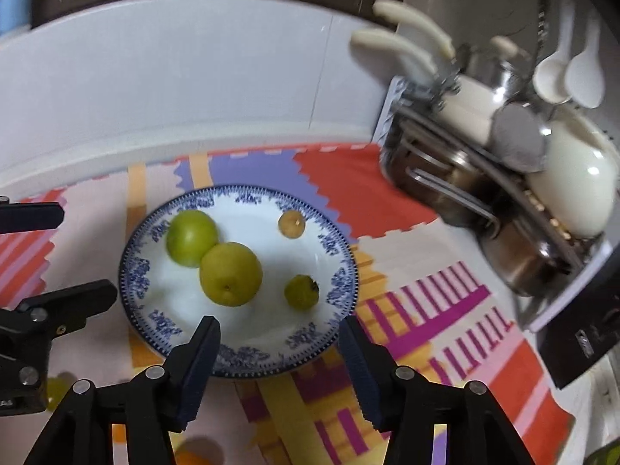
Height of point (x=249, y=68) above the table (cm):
13.7
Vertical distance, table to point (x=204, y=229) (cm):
3.9
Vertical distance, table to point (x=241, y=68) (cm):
13.7
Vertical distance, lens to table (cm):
19.2
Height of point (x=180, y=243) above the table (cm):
3.0
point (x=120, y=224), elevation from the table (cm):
0.0
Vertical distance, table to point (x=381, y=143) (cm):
4.2
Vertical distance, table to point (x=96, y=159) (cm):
3.4
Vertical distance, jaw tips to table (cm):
7.4
